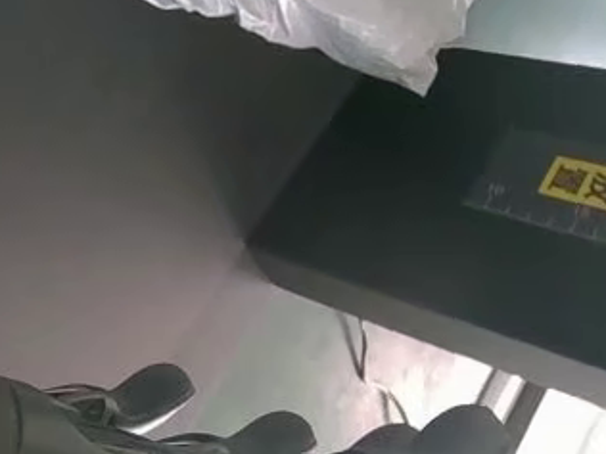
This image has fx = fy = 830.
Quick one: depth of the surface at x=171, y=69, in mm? 299
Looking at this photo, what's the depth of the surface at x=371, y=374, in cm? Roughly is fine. 54
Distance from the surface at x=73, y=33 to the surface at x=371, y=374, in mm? 339
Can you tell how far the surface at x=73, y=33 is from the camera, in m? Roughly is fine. 0.26
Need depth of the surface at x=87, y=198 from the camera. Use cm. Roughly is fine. 28
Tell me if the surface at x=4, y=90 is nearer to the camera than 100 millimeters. no
